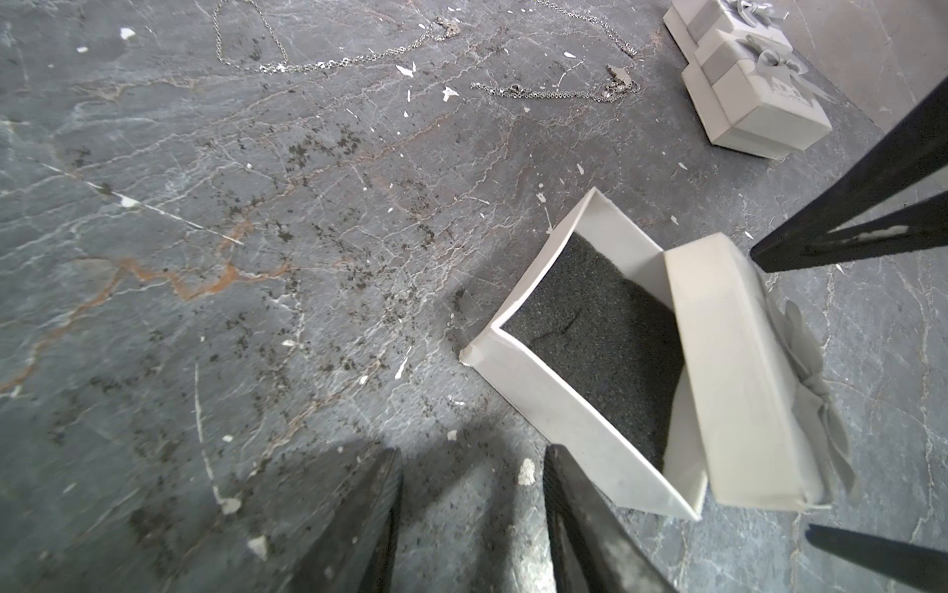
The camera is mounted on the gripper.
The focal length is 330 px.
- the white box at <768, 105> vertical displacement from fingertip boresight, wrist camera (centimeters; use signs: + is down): -8.7
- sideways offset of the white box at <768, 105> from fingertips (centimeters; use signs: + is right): 18.9
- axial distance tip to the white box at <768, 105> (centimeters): 17.4
